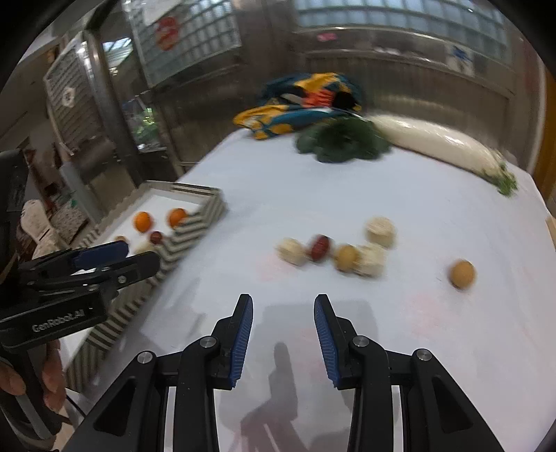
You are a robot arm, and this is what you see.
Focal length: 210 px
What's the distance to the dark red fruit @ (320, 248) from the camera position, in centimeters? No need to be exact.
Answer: 20 centimetres
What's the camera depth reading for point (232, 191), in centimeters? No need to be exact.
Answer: 33 centimetres
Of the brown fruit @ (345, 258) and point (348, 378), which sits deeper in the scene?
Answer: The brown fruit @ (345, 258)
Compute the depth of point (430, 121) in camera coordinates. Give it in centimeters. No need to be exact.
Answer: 41 centimetres
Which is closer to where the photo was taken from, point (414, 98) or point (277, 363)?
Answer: Point (277, 363)
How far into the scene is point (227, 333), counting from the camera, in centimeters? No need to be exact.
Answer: 9 centimetres
